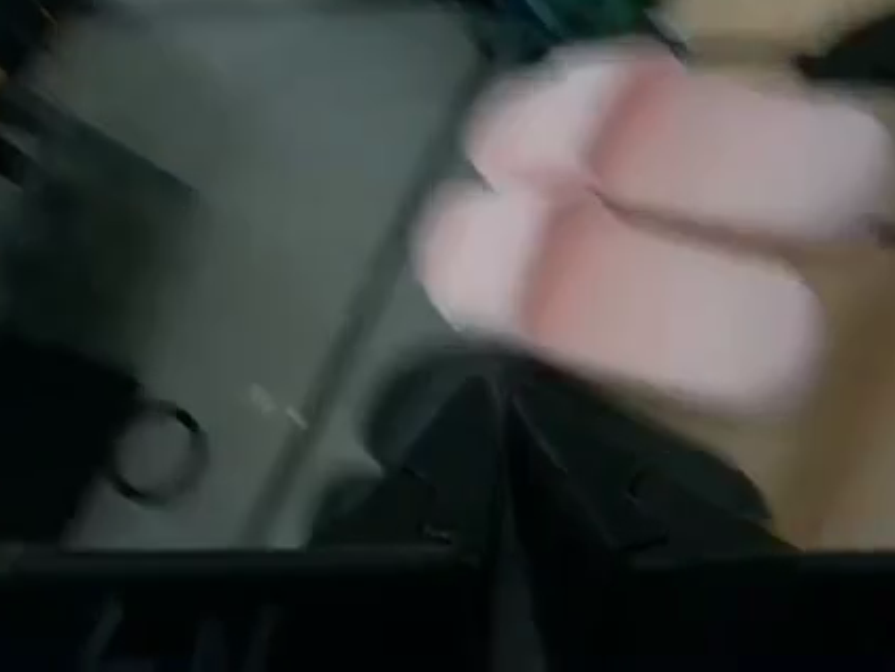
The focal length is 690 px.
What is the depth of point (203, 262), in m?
2.435
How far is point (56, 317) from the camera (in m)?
2.571
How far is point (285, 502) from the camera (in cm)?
178.5
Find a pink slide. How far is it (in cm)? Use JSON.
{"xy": [674, 317], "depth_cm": 35.1}
